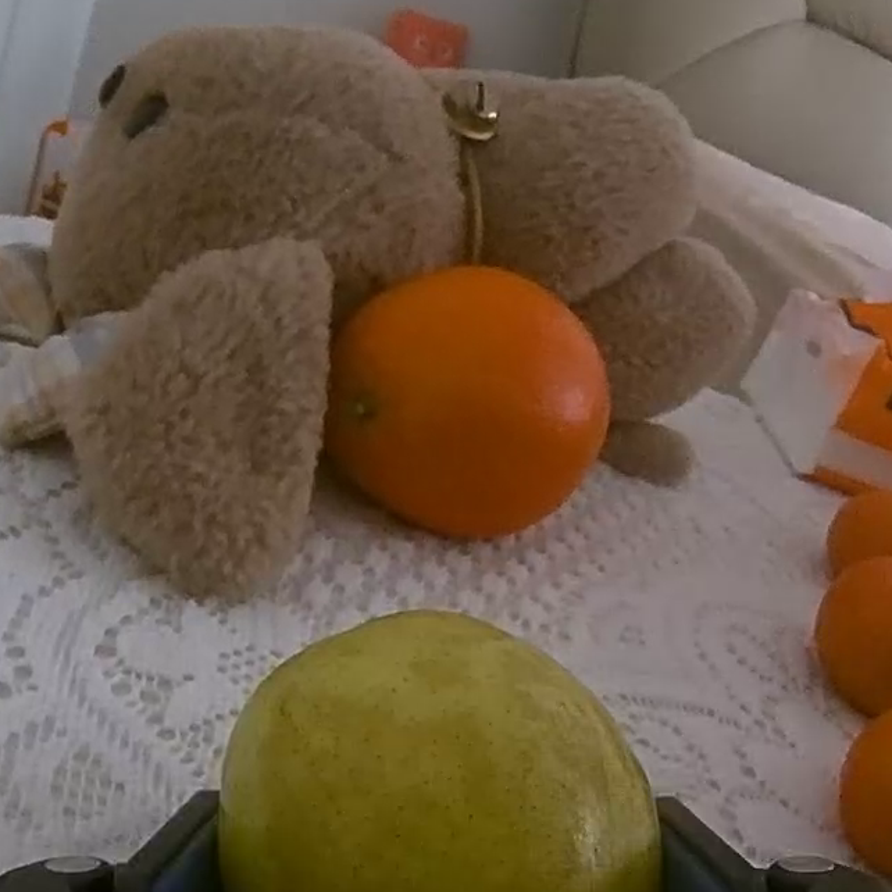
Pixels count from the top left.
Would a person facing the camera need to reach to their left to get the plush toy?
no
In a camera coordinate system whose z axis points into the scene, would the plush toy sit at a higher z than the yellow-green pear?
yes
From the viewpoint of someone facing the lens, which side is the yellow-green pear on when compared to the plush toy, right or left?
left
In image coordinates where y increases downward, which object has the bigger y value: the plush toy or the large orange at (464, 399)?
the large orange
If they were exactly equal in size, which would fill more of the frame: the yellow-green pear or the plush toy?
the yellow-green pear
